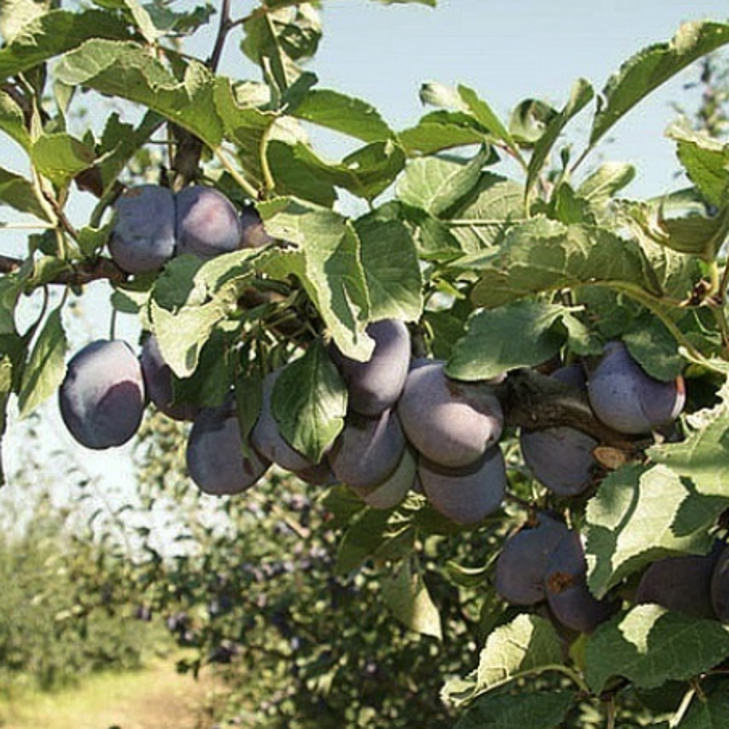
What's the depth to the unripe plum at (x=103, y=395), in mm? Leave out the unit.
574

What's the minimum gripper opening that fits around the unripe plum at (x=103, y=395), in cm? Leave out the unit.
3.3

